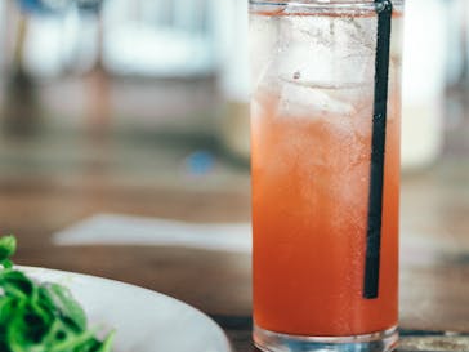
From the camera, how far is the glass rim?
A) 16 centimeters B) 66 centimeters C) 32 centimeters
B)

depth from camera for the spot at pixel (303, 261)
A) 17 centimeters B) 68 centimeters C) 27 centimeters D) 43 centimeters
B)

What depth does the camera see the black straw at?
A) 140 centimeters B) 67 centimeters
B)

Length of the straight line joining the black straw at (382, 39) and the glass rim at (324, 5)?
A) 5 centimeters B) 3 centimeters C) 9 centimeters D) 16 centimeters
B)

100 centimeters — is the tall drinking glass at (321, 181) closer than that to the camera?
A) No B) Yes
B)

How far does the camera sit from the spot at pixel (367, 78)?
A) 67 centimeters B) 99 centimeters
A)

